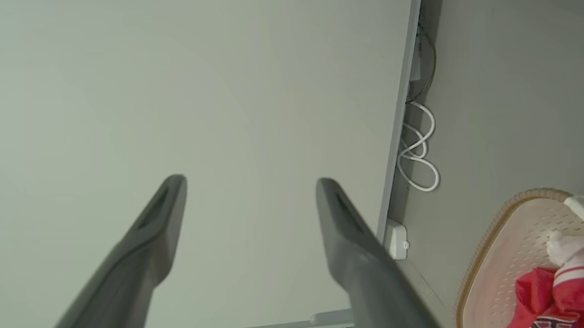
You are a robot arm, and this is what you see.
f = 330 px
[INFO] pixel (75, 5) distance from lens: 51.4 centimetres
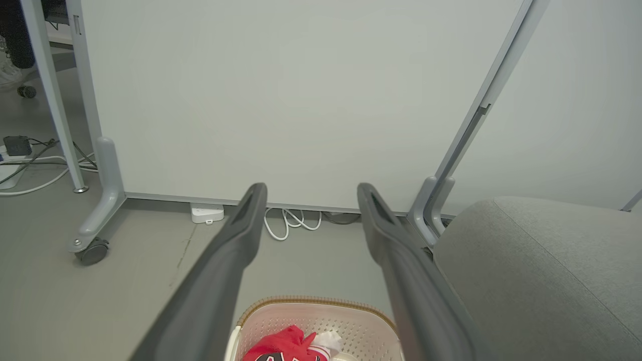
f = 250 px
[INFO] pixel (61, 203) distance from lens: 68.1 centimetres
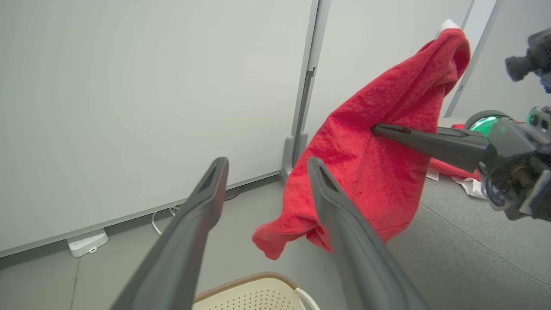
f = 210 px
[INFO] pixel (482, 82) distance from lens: 107.9 centimetres
